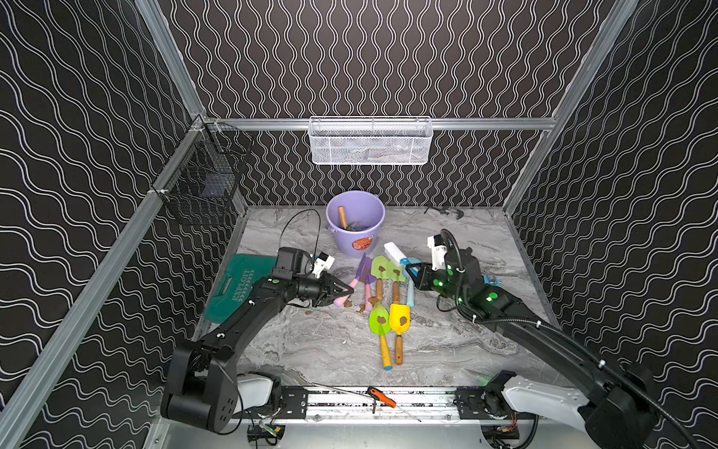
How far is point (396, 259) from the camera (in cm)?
82.0
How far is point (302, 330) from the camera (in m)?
0.894
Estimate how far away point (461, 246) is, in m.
1.115
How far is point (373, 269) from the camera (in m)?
1.012
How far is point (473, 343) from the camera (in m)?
0.866
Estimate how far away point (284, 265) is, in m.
0.680
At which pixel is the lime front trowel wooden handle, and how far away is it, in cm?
(341, 213), 104.0 cm
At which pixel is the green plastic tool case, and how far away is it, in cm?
(238, 282), 94.0 cm
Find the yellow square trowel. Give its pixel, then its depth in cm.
(399, 314), 91.5 cm
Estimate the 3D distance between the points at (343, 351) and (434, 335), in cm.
28.9
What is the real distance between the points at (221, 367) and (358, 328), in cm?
53.1
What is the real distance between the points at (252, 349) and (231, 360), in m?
0.479
